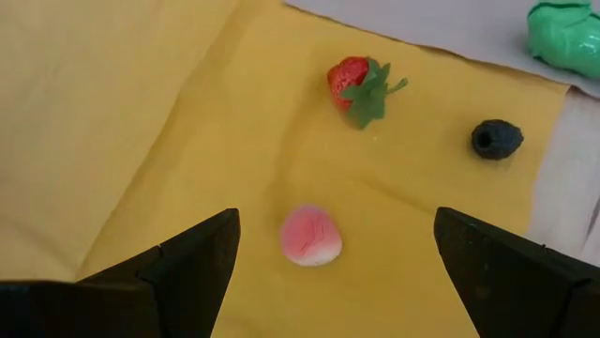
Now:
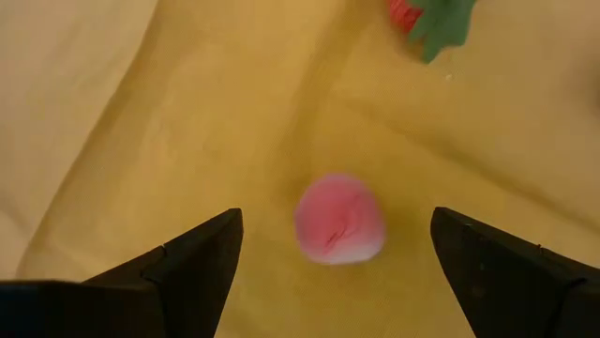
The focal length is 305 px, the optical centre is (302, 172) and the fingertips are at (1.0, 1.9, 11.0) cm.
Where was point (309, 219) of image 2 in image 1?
[289, 233]
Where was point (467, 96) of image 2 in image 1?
[388, 150]
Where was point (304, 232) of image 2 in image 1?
[286, 242]
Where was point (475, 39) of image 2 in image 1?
[390, 117]
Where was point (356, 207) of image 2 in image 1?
[319, 224]
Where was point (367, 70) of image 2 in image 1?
[322, 135]
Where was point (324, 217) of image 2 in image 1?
[299, 231]
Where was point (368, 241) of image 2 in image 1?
[330, 248]
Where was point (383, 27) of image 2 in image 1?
[331, 108]
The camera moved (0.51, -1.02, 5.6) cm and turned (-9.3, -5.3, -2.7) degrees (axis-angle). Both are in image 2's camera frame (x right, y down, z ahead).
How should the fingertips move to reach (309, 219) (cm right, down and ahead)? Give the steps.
Same point in image 1: (289, 233)
Lens distortion: small
Corrected for the turn = (289, 233) rotated by (9.3, 5.3, 2.7) degrees = (316, 183)
Shift in y = 183 - 219 = -36 px
Pixels from centre = 183 - 172 = 11 px
Depth = (focal length × move down - pixels from centre × move ahead) / shift = (305 × (-1.02) - 11 × 5.6) / (-36) = (-311.1 - 61.6) / (-36) = -372.7 / (-36) = 10.4 cm
Right of the camera = (x - centre x) × depth / focal length = (309 - 302) × 10.4 / 305 = 0.2 cm
Down from the camera = (y - centre y) × depth / focal length = (219 - 172) × 10.4 / 305 = 1.6 cm
From the fingertips = (right, down, depth) - fingertips = (0.2, 1.6, 10.4) - (1.0, 1.9, 11.0) = (-0.8, -0.3, -0.6) cm
Would closing now pinch that exact spot? yes
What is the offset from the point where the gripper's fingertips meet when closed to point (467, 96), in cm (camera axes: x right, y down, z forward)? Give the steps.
Same point in image 1: (388, 150)
Lens distortion: small
Corrected for the turn = (388, 150) rotated by (9.3, 5.3, 2.7) degrees = (424, 103)
Shift in x = 424 - 467 = -43 px
Pixels from centre = 424 - 302 = 122 px
Depth = (focal length × move right - pixels from centre × move ahead) / shift = (305 × 0.51 - 122 × 5.6) / (-43) = (155.55 - 683.2) / (-43) = -527.65 / (-43) = 12.3 cm
Right of the camera = (x - centre x) × depth / focal length = (467 - 302) × 12.3 / 305 = 6.7 cm
Down from the camera = (y - centre y) × depth / focal length = (96 - 172) × 12.3 / 305 = -3.1 cm
From the fingertips = (right, down, depth) - fingertips = (6.7, -3.1, 12.3) - (1.0, 1.9, 11.0) = (5.7, -5.0, 1.3) cm
Would closing now pinch that exact spot? no
